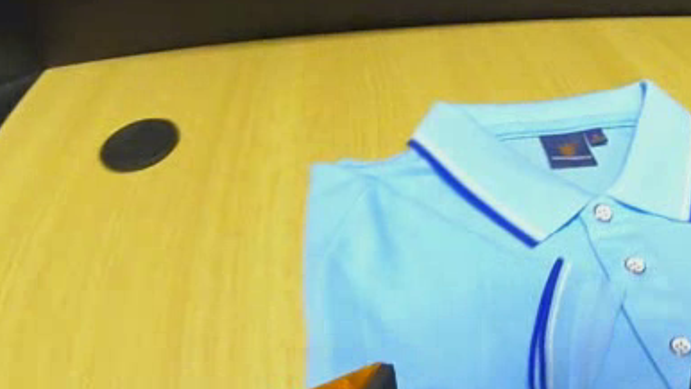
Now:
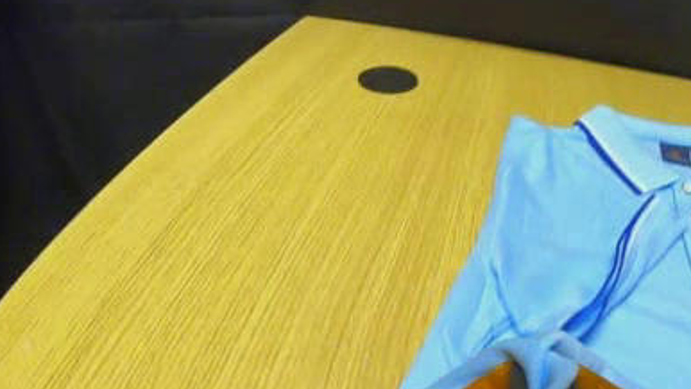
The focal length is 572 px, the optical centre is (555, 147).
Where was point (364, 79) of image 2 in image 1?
[108, 154]
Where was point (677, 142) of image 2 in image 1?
[564, 129]
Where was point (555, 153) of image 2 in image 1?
[387, 211]
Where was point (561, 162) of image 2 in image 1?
[399, 224]
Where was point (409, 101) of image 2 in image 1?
[168, 174]
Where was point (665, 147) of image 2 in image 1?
[549, 144]
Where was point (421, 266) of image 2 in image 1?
out of view
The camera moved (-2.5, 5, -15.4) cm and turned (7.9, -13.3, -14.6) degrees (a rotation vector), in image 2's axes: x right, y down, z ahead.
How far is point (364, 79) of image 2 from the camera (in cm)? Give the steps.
In image 1: (108, 154)
Lens distortion: too large to triangulate
Depth by eye ≈ 45.9 cm
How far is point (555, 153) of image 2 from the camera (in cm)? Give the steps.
In image 1: (387, 211)
Lens distortion: too large to triangulate
Depth by eye ≈ 41.0 cm
